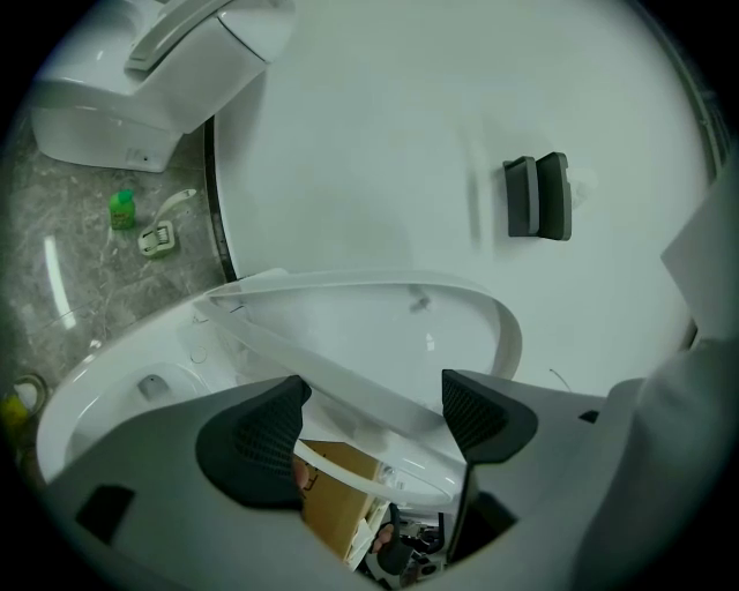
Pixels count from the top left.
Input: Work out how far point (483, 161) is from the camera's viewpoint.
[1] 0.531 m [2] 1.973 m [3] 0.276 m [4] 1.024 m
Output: 3
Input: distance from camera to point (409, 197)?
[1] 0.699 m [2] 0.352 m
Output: 2
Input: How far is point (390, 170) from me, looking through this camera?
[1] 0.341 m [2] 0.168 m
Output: 1
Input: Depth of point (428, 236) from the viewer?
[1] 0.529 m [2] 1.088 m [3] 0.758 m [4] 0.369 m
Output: 4
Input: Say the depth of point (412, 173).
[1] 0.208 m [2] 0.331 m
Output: 2
